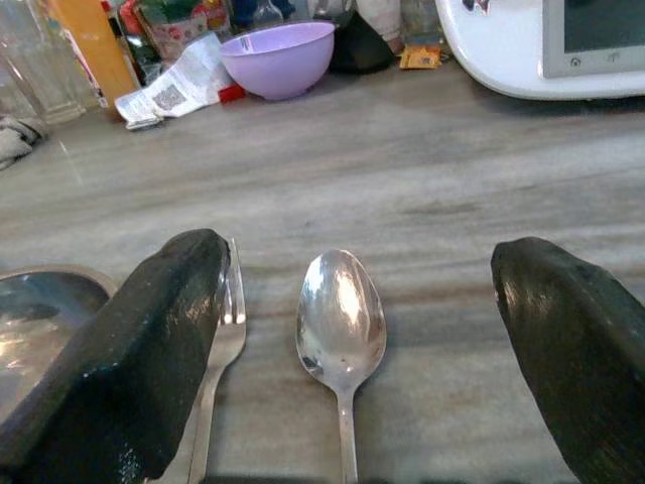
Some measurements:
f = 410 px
Which is farther from the spot the photo was taken from, point (x=361, y=365) or point (x=534, y=39)?
Point (x=534, y=39)
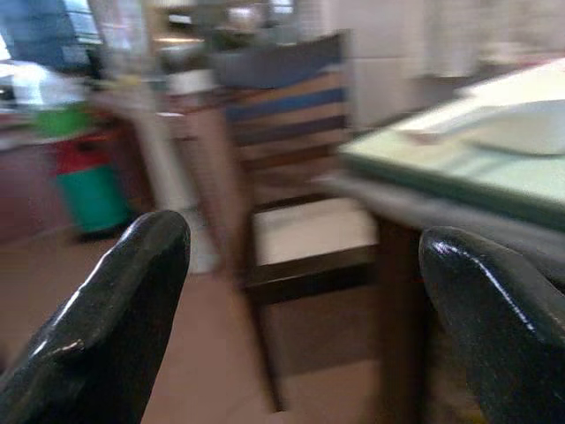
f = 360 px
Which is farther from the spot the photo was taken from, point (x=500, y=392) or point (x=548, y=231)?
Point (x=548, y=231)
